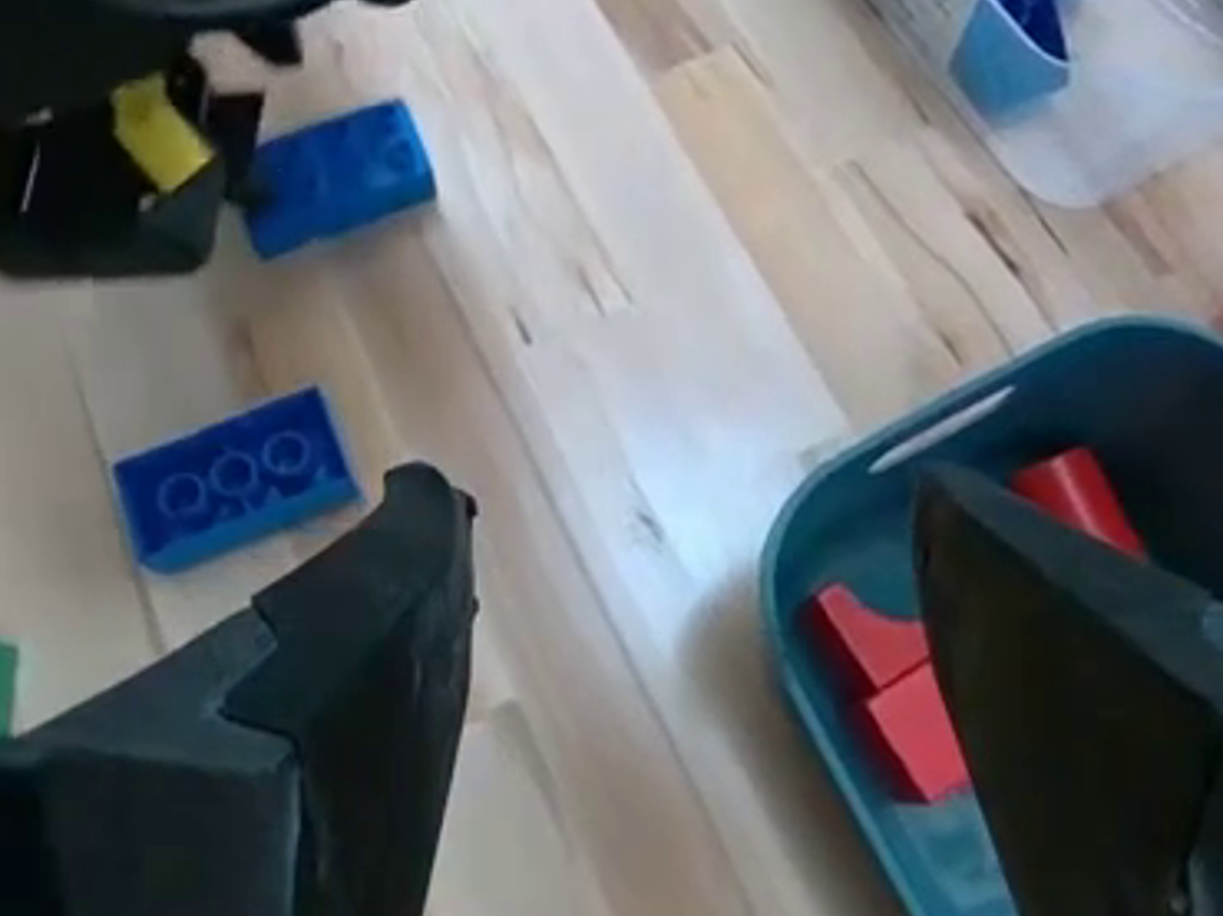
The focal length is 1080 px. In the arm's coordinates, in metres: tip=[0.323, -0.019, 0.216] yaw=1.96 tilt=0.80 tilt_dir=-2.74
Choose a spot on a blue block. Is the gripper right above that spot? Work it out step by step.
Blue block: pixel (249, 477)
Going straight down, the gripper lands at: (630, 735)
Gap right in the picture ≈ -0.113 m
Gap up in the picture ≈ 0.070 m
Picture right, in the arm's axes = (cos(yaw), sin(yaw)) = (cos(1.96), sin(1.96)) = (-0.379, 0.925)
Picture up, in the arm's axes = (-sin(yaw), cos(yaw)) = (-0.925, -0.379)
Move = gap right × picture right + gap up × picture up = -0.113 × (-0.379, 0.925) + 0.070 × (-0.925, -0.379) = (-0.022, -0.131) m
Target = tip + move = (0.323, -0.019) + (-0.022, -0.131) = (0.301, -0.150) m
Length of the move = √((-0.022)² + (-0.131)²) = 0.133 m
Lined up (within 0.02 m)? 0.133 ≥ 0.02, so no
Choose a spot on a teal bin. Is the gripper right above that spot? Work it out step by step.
Teal bin: pixel (1138, 391)
Going straight down, the gripper lands at: (630, 735)
Gap right in the picture ≈ 0.139 m
Gap up in the picture ≈ 0.084 m
Picture right, in the arm's axes = (cos(yaw), sin(yaw)) = (cos(1.96), sin(1.96)) = (-0.379, 0.925)
Picture up, in the arm's axes = (-sin(yaw), cos(yaw)) = (-0.925, -0.379)
Move = gap right × picture right + gap up × picture up = 0.139 × (-0.379, 0.925) + 0.084 × (-0.925, -0.379) = (-0.130, 0.097) m
Target = tip + move = (0.323, -0.019) + (-0.130, 0.097) = (0.193, 0.078) m
Length of the move = √((-0.130)² + 0.097²) = 0.162 m
Lined up (within 0.02 m)? 0.162 ≥ 0.02, so no
